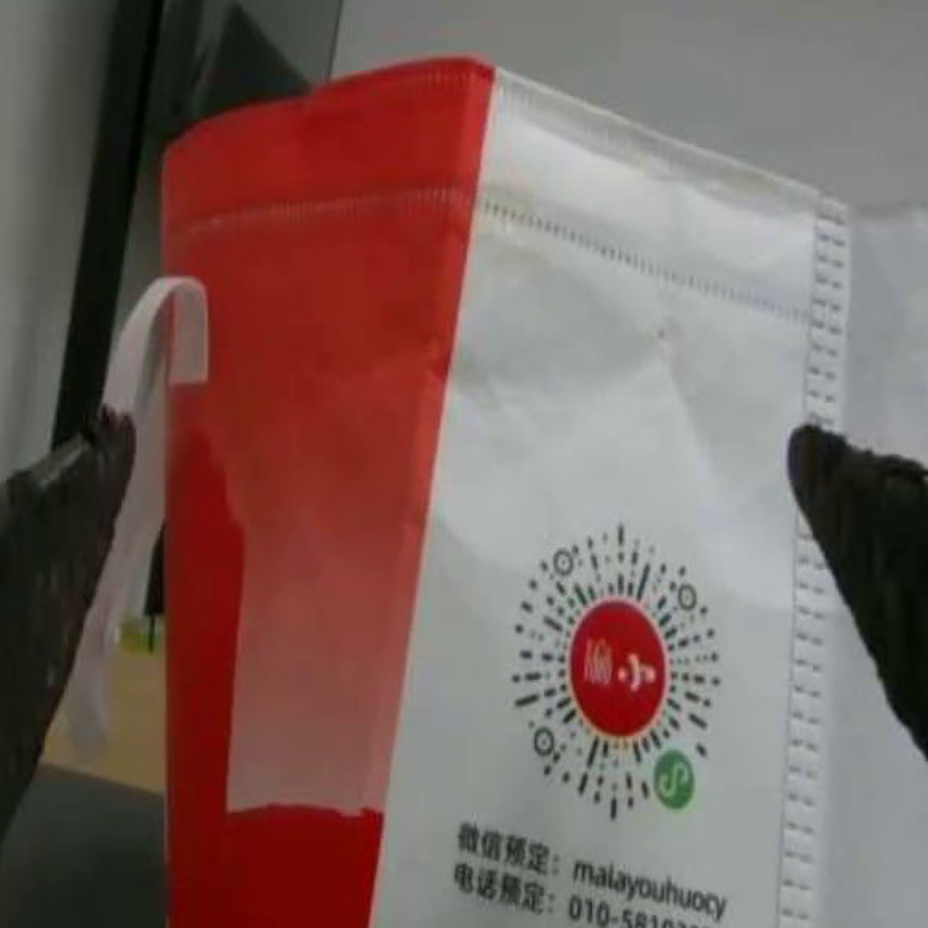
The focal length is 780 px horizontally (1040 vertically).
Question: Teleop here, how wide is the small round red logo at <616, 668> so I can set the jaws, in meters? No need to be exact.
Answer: 0.02 meters

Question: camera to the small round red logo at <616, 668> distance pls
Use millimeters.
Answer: 170 millimeters

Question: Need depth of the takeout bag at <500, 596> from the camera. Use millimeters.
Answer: 171 millimeters

